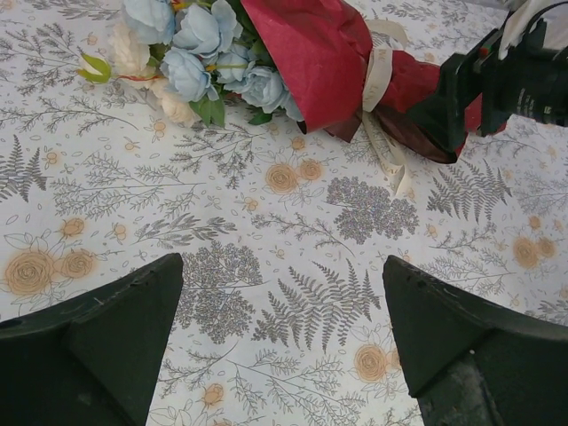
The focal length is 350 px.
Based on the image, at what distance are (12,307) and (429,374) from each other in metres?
0.369

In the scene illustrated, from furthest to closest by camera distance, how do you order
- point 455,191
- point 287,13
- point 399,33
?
point 399,33 → point 455,191 → point 287,13

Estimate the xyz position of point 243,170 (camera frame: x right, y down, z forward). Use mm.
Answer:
(-50, -55, 417)

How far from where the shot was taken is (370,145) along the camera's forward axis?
1.554 feet

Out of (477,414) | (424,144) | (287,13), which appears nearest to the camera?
(477,414)

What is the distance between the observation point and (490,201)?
50.0cm

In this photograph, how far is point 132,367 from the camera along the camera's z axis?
101mm

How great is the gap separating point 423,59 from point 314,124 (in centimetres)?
30.0

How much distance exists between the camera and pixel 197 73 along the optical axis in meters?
0.321

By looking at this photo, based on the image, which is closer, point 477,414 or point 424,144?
point 477,414

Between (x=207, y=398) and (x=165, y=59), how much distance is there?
0.324 m

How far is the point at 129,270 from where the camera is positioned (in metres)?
0.353

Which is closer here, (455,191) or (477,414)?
(477,414)

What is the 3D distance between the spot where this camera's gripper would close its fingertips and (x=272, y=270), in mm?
245

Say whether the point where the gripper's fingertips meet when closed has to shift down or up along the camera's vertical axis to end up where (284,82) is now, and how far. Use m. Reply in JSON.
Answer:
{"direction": "up", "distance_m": 0.158}

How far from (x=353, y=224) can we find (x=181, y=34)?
0.279m

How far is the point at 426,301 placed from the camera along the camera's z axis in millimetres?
103

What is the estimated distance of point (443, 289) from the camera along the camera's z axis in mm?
102

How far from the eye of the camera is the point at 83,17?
16.73 inches

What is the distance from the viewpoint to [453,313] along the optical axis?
0.282ft

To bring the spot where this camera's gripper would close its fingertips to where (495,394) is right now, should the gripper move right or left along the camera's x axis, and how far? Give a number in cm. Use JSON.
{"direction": "right", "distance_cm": 4.5}

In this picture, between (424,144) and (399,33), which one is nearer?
(424,144)

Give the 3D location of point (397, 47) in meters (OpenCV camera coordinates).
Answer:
(0.178, -0.269, 0.547)

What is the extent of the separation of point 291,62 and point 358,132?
0.557ft

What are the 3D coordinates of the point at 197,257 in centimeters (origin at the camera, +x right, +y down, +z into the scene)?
(-9.5, 4.5, 37.3)

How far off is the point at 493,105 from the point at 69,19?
486 mm

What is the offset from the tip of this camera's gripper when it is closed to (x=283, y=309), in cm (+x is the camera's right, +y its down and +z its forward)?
(0.0, 8.3, 23.1)
